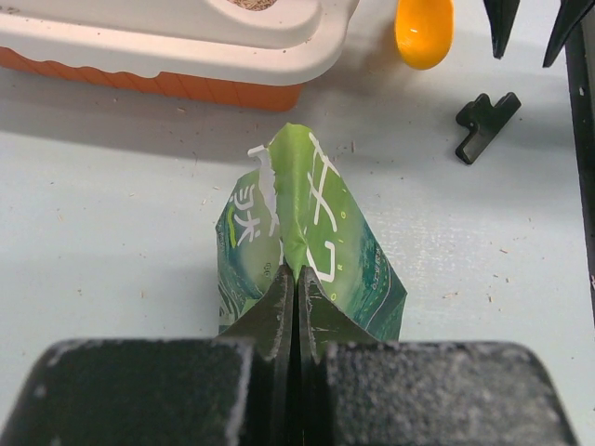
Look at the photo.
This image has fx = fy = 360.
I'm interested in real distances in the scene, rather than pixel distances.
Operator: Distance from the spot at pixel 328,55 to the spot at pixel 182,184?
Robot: around 0.186 m
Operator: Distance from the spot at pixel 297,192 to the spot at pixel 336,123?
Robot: around 0.256 m
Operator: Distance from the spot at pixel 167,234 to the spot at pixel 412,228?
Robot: around 0.237 m
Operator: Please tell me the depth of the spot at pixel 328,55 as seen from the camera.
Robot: around 0.281 m
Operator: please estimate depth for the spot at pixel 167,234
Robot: around 0.348 m
